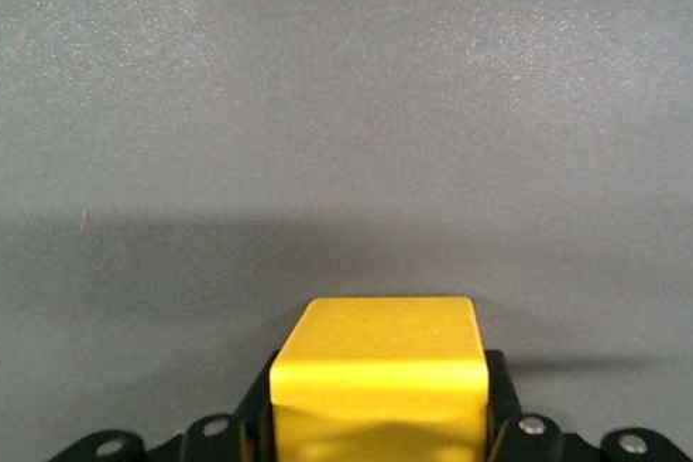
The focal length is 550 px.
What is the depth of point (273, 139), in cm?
16.5
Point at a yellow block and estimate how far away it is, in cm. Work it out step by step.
Pixel: (381, 380)
Opposite edges: (274, 413), (484, 413)
Size in the image = 484 − 274 = 210 px
Real size ≈ 4.8 cm
Distance = focal length × real size / size in the image = 550 × 4.8 / 210 = 12.6 cm
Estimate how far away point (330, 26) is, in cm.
16.3
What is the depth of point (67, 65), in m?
0.16
